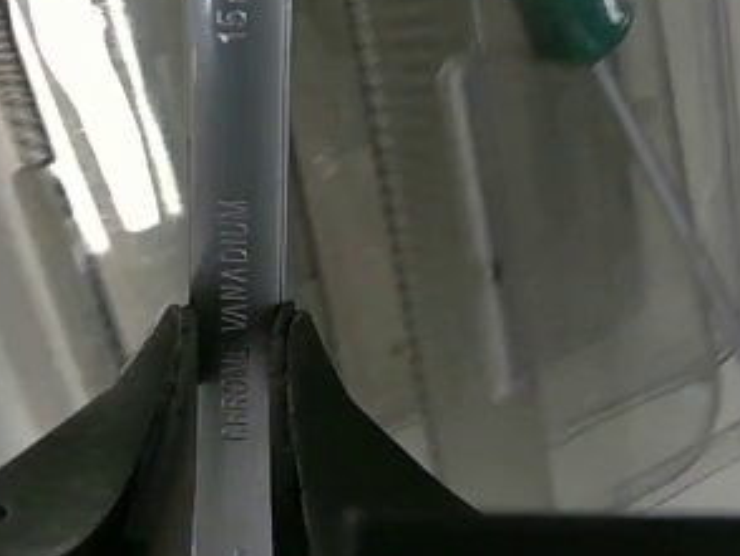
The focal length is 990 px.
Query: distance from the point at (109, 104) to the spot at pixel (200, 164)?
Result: 7.6 in
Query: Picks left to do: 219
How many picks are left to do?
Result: There are 219 picks left to do.
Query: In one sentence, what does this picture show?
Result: It shows a close-up of dark gripper jaws around a metal tool, with clear plastic items and a green-handled tool in the background.
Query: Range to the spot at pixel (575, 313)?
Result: 16.3 in
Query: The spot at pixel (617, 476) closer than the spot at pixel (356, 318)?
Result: Nope
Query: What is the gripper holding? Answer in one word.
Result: Wrench
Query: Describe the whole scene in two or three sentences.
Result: A dark two-fingered gripper is closed around a shiny metal wrench stamped with raised lettering. Behind it are clear plastic containers or packaging, with bright reflections at the upper left. At the upper right there is a tool with a green handle and a thin metal shaft.
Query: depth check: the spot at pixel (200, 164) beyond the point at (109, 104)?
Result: Nope
